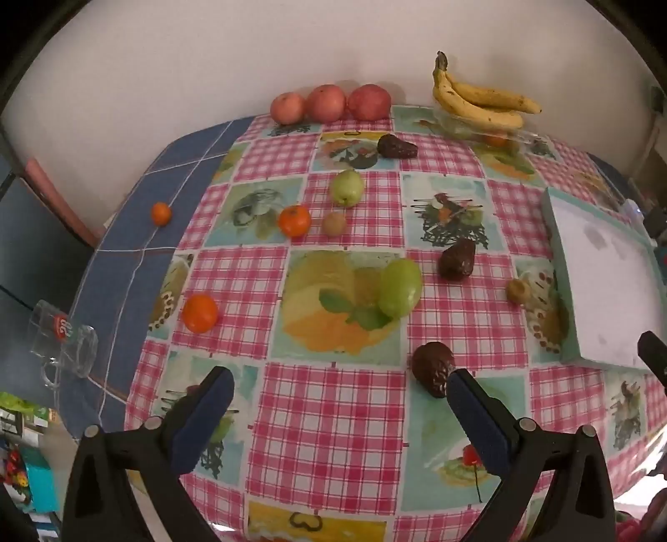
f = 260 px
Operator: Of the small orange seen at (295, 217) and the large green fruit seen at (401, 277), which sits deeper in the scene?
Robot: small orange
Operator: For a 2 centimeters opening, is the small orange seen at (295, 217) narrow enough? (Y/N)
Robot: N
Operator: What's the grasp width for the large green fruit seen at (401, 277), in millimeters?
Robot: 40
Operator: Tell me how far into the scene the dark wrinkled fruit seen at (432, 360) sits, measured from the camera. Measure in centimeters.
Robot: 20.0
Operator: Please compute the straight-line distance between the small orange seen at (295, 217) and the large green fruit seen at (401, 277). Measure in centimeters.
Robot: 14.5
